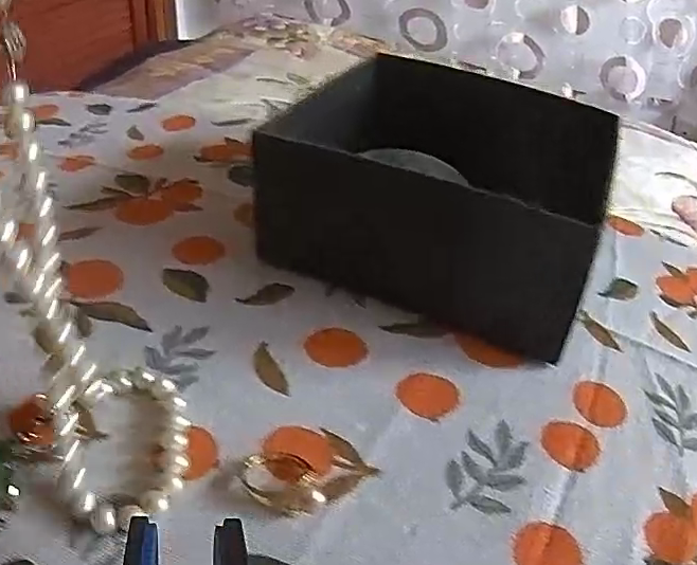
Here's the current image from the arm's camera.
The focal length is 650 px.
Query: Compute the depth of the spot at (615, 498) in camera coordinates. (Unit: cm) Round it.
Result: 18
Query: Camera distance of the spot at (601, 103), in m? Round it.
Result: 1.95
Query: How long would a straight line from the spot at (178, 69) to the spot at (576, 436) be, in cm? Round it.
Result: 109
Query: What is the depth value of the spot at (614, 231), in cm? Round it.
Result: 31
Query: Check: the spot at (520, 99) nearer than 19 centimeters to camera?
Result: No
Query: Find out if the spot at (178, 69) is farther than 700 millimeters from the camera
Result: Yes
